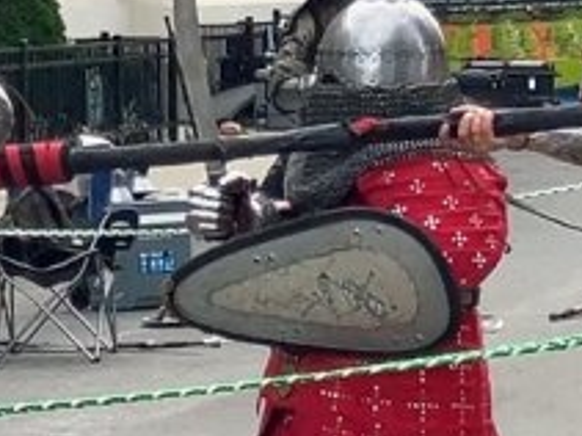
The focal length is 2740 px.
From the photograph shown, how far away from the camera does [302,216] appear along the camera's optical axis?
597 cm

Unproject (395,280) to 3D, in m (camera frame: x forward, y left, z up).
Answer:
(5.69, -0.22, -0.13)

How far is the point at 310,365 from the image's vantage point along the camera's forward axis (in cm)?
599

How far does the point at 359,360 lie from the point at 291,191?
44 cm

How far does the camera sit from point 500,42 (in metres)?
32.3

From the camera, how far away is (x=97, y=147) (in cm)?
535

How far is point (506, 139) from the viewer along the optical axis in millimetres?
5432

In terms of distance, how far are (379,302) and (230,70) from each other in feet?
69.3

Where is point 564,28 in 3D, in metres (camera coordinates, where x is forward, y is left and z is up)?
(32.37, -3.22, 2.23)

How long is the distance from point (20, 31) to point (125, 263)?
33.0 ft

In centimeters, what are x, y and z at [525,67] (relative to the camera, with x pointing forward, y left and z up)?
(2672, -228, 146)

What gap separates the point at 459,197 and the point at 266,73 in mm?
4997

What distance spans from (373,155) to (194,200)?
1.62 ft

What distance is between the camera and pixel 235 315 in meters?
5.80

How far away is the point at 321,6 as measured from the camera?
11.0m

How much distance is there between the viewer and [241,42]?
27.1 meters

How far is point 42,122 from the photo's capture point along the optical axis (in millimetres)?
22585

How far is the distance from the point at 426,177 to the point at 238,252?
47cm
